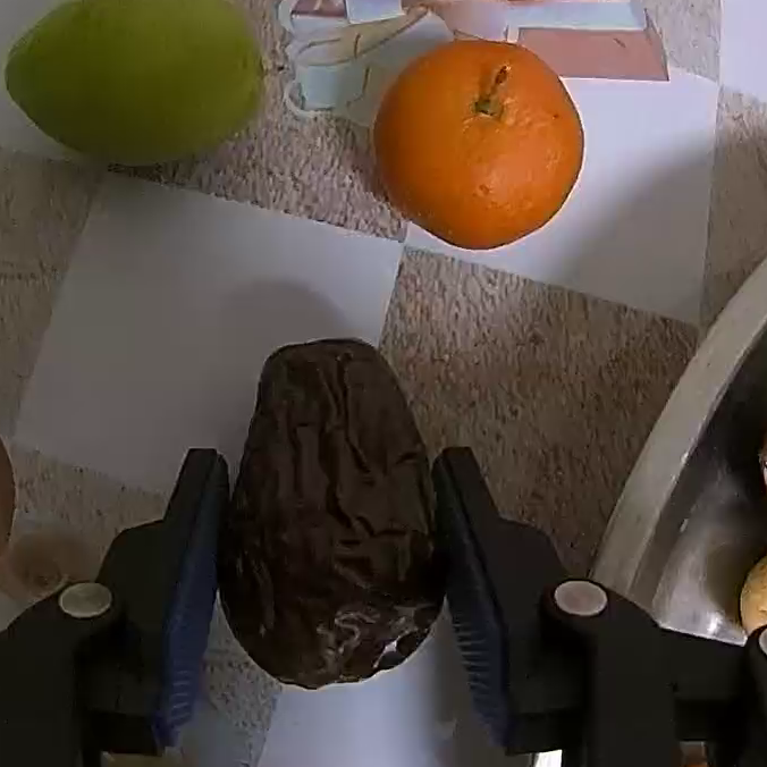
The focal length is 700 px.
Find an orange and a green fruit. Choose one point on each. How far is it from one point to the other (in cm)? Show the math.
Orange: pixel (480, 138), depth ≈ 11.2 cm
Green fruit: pixel (145, 67), depth ≈ 11.5 cm
Difference across the image ≈ 5.9 cm
Depth difference = 11.5 - 11.2 = 0.3 cm
Straight-line distance = √(difference across the image² + depth difference²) = √(5.9² + 0.3²) = 5.9 cm
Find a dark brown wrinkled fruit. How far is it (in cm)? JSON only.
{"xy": [328, 554], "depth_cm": 9.3}
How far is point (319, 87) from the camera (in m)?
0.149
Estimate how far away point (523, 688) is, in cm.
6.7
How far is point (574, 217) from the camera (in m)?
0.140
